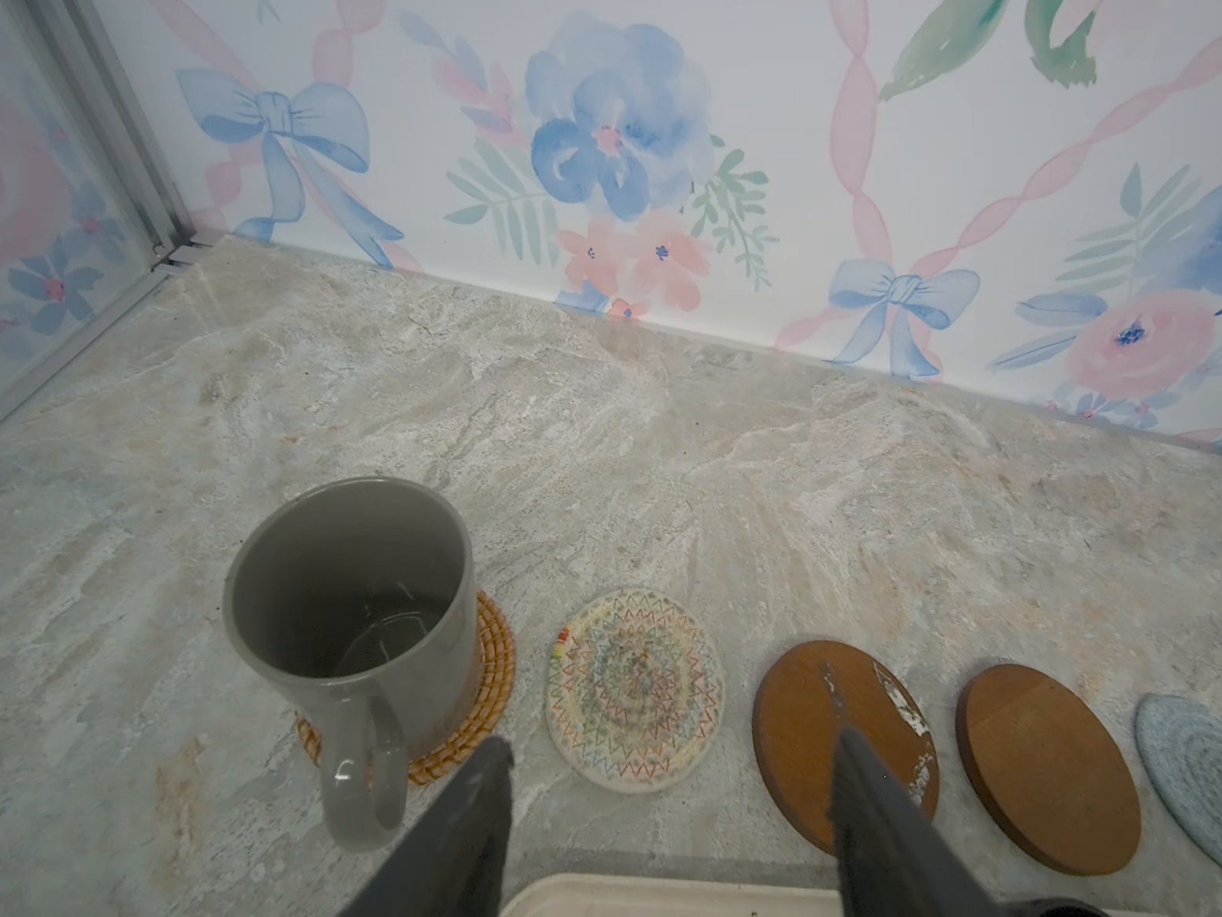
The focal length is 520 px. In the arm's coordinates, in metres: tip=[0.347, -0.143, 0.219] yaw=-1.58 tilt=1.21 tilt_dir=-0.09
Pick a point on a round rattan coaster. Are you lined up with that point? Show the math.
Round rattan coaster: at (434, 766)
Spot straight below the gripper: (569, 887)
Error right in the image ≈ -0.071 m
Error up in the image ≈ 0.045 m
Image right, in the arm's axes = (cos(yaw), sin(yaw)) = (cos(-1.58), sin(-1.58)) = (-0.009, -1.000)
Image up, in the arm's axes = (-sin(yaw), cos(yaw)) = (1.000, -0.009)
Move = error right · image right + error up · image up = -0.071 · (-0.009, -1.000) + 0.045 · (1.000, -0.009) = (0.046, 0.071) m
Target = tip + move = (0.347, -0.143) + (0.046, 0.071) = (0.393, -0.072) m
Length of the move = √(0.046² + 0.071²) = 0.085 m
Lined up (within 0.02 m)? 0.085 ≥ 0.02, so no
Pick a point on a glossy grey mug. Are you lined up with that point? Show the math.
Glossy grey mug: at (350, 594)
Spot straight below the gripper: (569, 887)
Error right in the image ≈ -0.119 m
Error up in the image ≈ 0.101 m
Image right, in the arm's axes = (cos(yaw), sin(yaw)) = (cos(-1.58), sin(-1.58)) = (-0.009, -1.000)
Image up, in the arm's axes = (-sin(yaw), cos(yaw)) = (1.000, -0.009)
Move = error right · image right + error up · image up = -0.119 · (-0.009, -1.000) + 0.101 · (1.000, -0.009) = (0.102, 0.118) m
Target = tip + move = (0.347, -0.143) + (0.102, 0.118) = (0.449, -0.025) m
Length of the move = √(0.102² + 0.118²) = 0.156 m
Lined up (within 0.02 m)? 0.156 ≥ 0.02, so no
